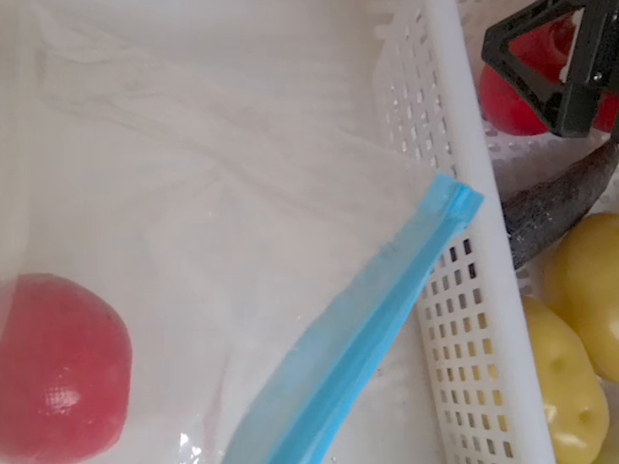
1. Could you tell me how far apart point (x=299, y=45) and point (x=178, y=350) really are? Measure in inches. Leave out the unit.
7.3
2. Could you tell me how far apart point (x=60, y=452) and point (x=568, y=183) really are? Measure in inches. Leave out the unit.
12.0
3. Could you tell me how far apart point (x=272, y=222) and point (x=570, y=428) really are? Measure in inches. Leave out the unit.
6.9
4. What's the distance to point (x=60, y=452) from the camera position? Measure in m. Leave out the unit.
0.213
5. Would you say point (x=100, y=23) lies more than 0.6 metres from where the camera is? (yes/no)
No
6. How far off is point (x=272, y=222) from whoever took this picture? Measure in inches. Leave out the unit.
12.4
